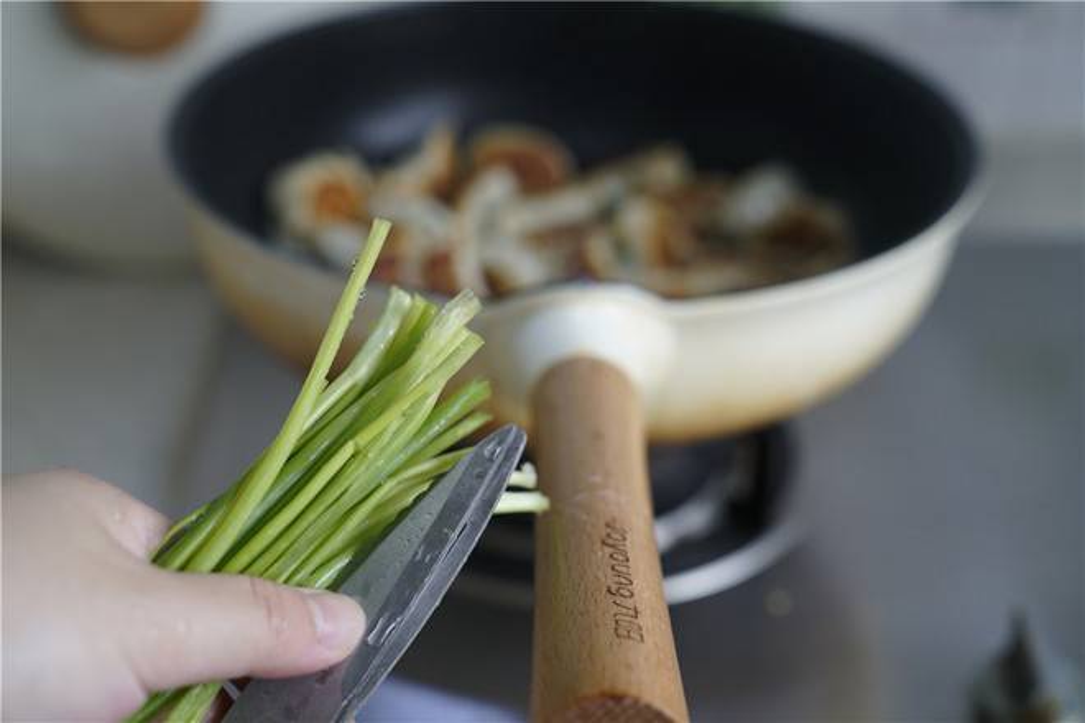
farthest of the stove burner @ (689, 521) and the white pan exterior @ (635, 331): The stove burner.
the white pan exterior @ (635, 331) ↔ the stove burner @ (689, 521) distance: 12.9 centimeters.
